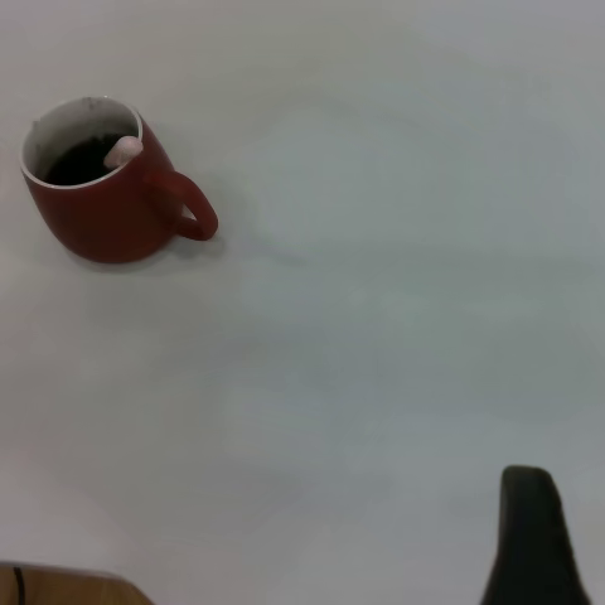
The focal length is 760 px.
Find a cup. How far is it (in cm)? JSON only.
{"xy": [107, 189], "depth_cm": 49.5}
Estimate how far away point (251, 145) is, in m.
0.608
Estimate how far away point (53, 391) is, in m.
0.511
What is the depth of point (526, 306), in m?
0.543
